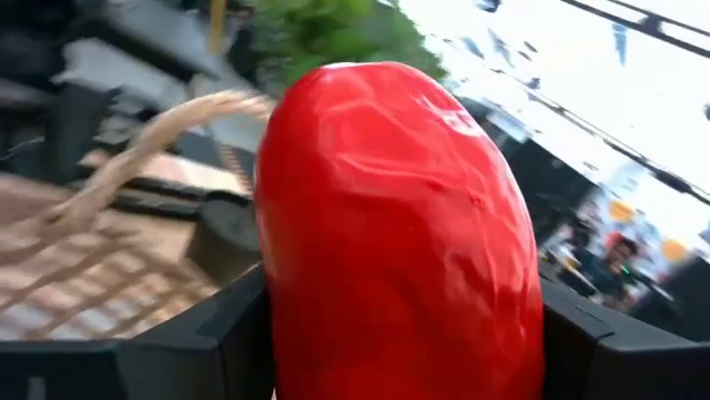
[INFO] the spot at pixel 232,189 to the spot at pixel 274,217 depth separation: 26 inches.
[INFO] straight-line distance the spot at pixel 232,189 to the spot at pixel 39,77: 20 inches.
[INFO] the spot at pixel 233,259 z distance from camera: 18 inches.
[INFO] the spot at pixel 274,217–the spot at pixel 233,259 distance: 16 inches.
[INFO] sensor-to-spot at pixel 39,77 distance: 9 inches.
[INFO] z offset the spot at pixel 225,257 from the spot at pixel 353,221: 15 inches.
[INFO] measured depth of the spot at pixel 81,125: 9 inches.
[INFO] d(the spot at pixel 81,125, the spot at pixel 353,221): 10 inches.
